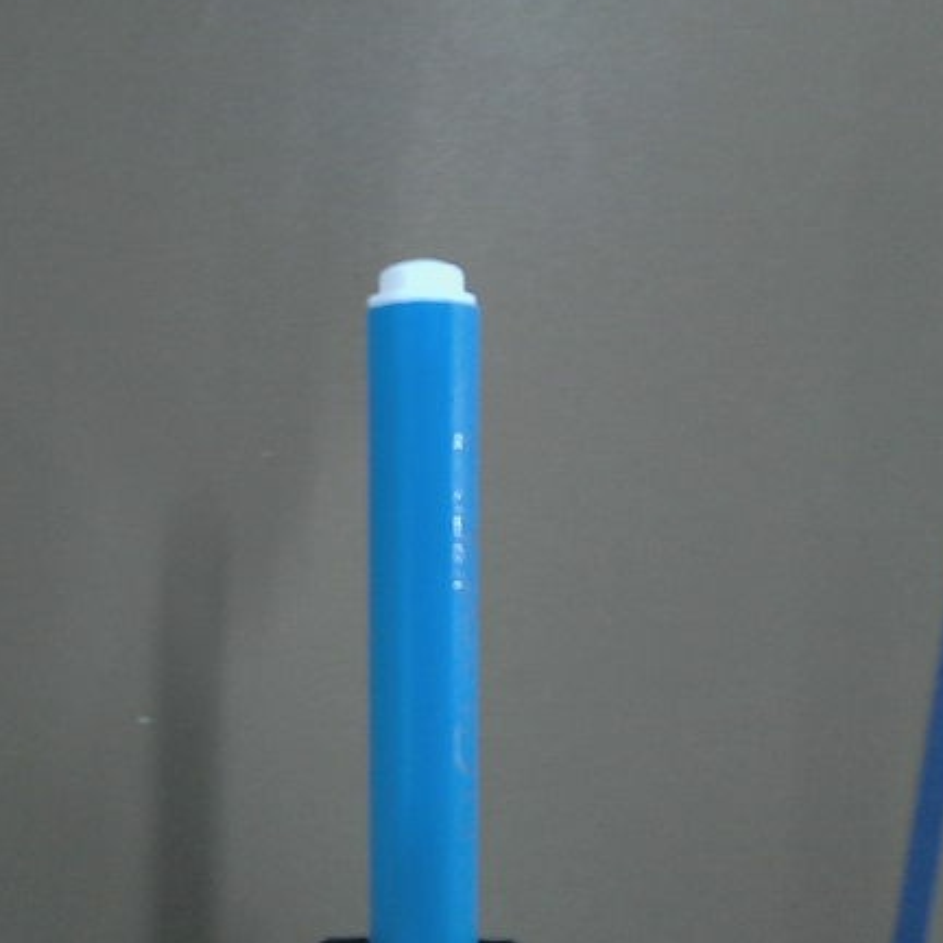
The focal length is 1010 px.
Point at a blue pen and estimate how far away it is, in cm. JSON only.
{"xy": [422, 311], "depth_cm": 14.2}
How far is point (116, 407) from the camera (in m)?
0.252
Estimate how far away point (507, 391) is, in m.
0.262
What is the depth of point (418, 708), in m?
0.141
